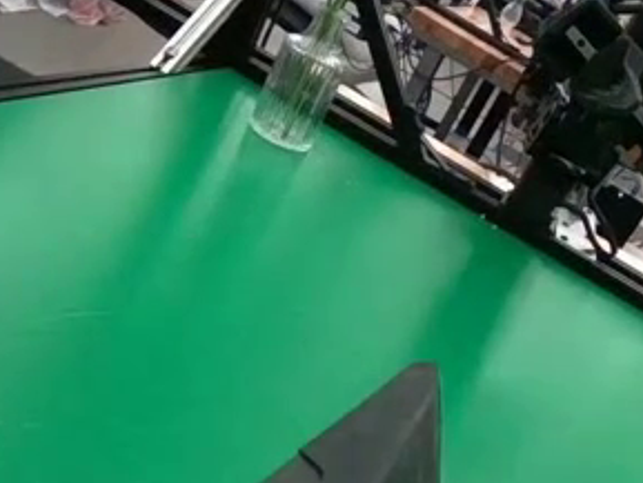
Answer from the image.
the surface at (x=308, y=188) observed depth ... 63.1 cm.
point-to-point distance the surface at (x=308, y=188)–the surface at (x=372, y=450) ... 56.0 cm.
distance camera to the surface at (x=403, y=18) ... 204.1 cm.
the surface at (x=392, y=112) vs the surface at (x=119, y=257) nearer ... The surface at (x=119, y=257).
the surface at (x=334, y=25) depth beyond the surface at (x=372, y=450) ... 59.0 cm.
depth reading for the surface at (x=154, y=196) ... 50.7 cm.
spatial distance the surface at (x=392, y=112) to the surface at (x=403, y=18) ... 137.3 cm.
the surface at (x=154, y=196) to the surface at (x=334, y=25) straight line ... 25.8 cm.
